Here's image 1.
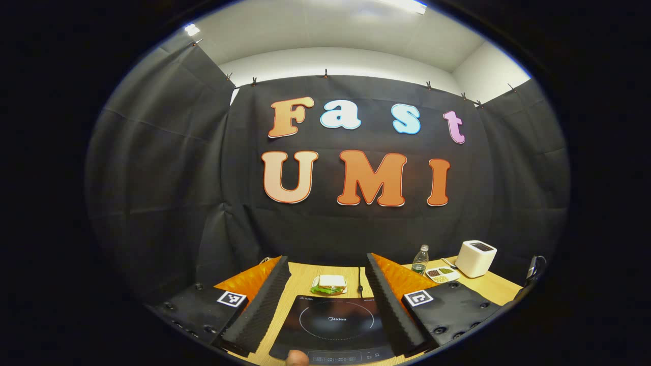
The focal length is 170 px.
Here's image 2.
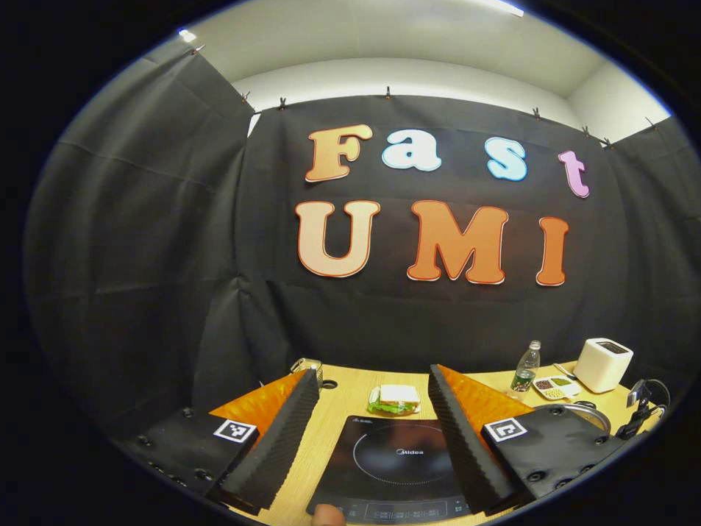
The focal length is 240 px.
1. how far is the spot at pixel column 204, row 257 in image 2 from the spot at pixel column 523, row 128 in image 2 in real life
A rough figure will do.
Roughly 1.33 m in a straight line.
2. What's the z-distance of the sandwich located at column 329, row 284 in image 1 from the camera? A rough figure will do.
0.51 m, roughly.
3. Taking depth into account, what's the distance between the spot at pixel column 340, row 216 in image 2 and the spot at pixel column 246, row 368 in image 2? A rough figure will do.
I'd say 0.74 m.
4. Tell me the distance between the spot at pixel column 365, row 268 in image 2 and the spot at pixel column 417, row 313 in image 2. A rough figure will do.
Straight line: 0.25 m.
